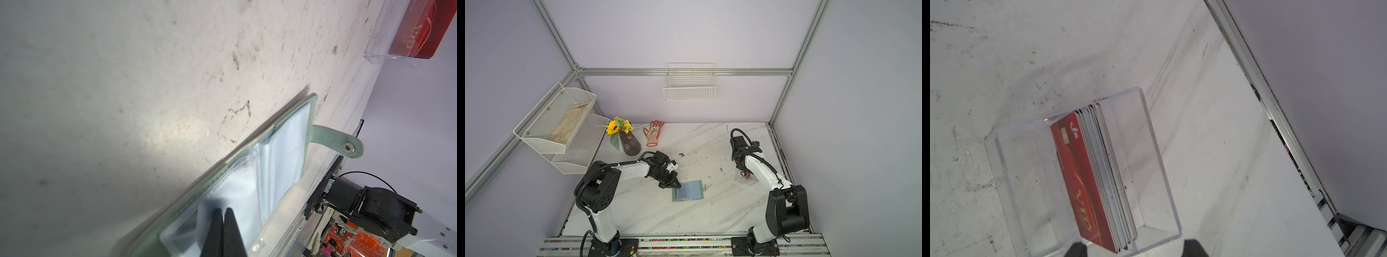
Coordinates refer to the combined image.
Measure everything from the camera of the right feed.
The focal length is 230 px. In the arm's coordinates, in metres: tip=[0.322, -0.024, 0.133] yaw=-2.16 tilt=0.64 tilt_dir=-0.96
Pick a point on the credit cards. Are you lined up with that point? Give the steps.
Credit cards: pixel (1111, 179)
Going straight down, the gripper lands at: (1113, 221)
Error right in the image ~ -0.003 m
Error up in the image ~ 0.024 m
Image right, in the arm's axes = (cos(yaw), sin(yaw)) = (cos(-2.16), sin(-2.16)) = (-0.556, -0.831)
Image up, in the arm's axes = (-sin(yaw), cos(yaw)) = (0.831, -0.556)
Move = error right * image right + error up * image up = -0.003 * (-0.556, -0.831) + 0.024 * (0.831, -0.556) = (0.022, -0.011) m
Goal = tip + move = (0.322, -0.024) + (0.022, -0.011) = (0.344, -0.035) m
Distance to move = sqrt(0.022**2 + (-0.011)**2) = 0.025 m
Lined up (within 0.02 m)? 0.025 >= 0.02, so no
